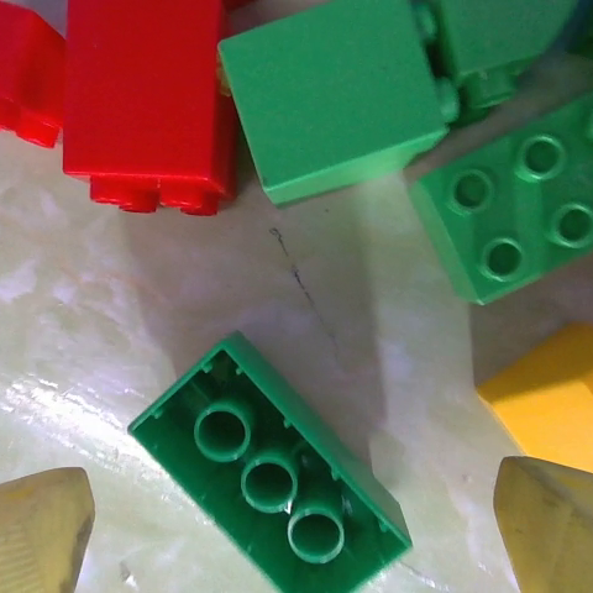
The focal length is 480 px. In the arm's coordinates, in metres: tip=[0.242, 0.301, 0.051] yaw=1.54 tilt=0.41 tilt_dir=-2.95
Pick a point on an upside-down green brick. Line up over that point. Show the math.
Upside-down green brick: at (272, 477)
Where the gripper would land: (300, 451)
Gap right in the picture: about -0.007 m
Gap up in the picture: about -0.007 m
Picture right, in the arm's axes = (cos(yaw), sin(yaw)) = (cos(1.54), sin(1.54)) = (0.031, 1.000)
Picture up, in the arm's axes = (-sin(yaw), cos(yaw)) = (-1.000, 0.031)
Move = gap right * picture right + gap up * picture up = -0.007 * (0.031, 1.000) + (-0.007) * (-1.000, 0.031) = (0.007, -0.007) m
New position = tip + move = (0.242, 0.301) + (0.007, -0.007) = (0.249, 0.294) m
Distance to move = sqrt(0.007^2 + (-0.007)^2) = 0.010 m
Lined up before moving (within 0.02 m)? 0.010 < 0.02, so yes
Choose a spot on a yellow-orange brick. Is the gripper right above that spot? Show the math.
Yellow-orange brick: at (583, 400)
Where the gripper would land: (300, 451)
Gap right in the picture: about 0.060 m
Gap up in the picture: about 0.013 m
Picture right, in the arm's axes = (cos(yaw), sin(yaw)) = (cos(1.54), sin(1.54)) = (0.031, 1.000)
Picture up, in the arm's axes = (-sin(yaw), cos(yaw)) = (-1.000, 0.031)
Move = gap right * picture right + gap up * picture up = 0.060 * (0.031, 1.000) + 0.013 * (-1.000, 0.031) = (-0.011, 0.060) m
New position = tip + move = (0.242, 0.301) + (-0.011, 0.060) = (0.231, 0.361) m
Distance to move = sqrt((-0.011)^2 + 0.060^2) = 0.061 m
Lined up (within 0.02 m)? 0.061 >= 0.02, so no
